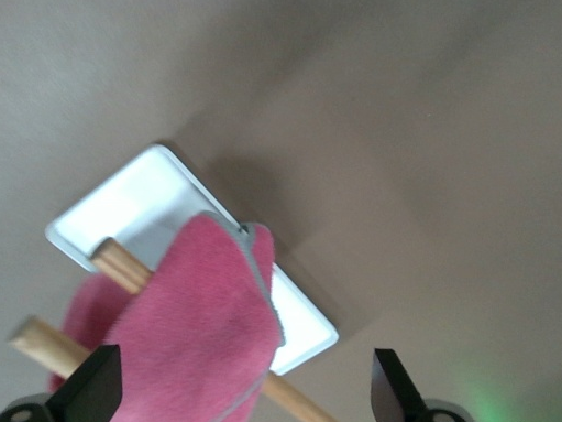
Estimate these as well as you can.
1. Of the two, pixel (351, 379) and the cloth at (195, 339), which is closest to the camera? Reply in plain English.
Of the cloth at (195, 339) and pixel (351, 379), the one nearer the lens is the cloth at (195, 339).
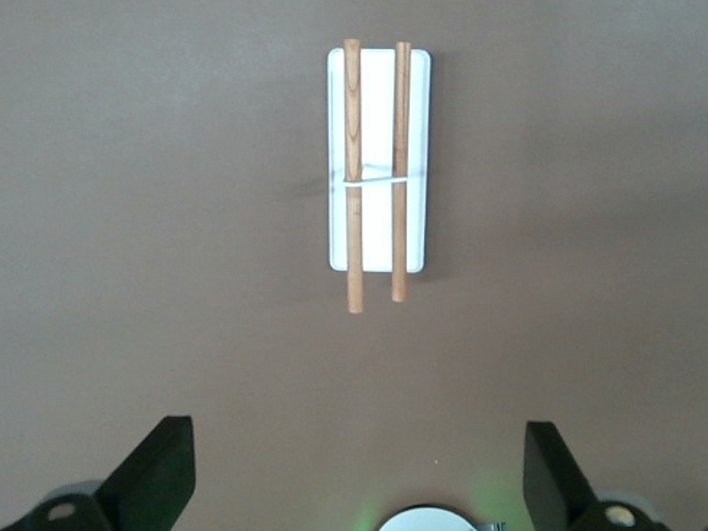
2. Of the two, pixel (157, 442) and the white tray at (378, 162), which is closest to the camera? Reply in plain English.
Of the white tray at (378, 162) and pixel (157, 442), the one nearer the lens is pixel (157, 442).
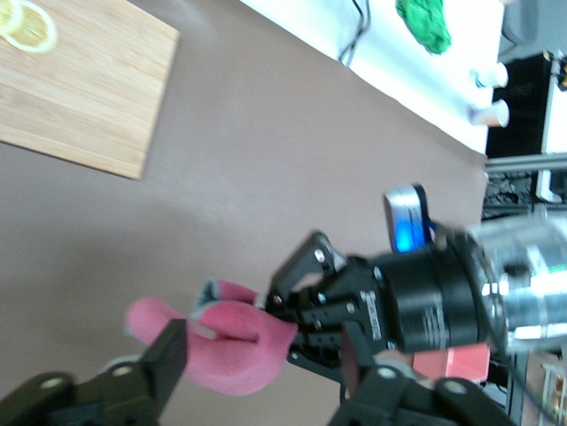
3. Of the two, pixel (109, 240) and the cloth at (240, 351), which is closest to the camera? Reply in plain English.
Of the cloth at (240, 351) and pixel (109, 240), the one nearer the lens is the cloth at (240, 351).
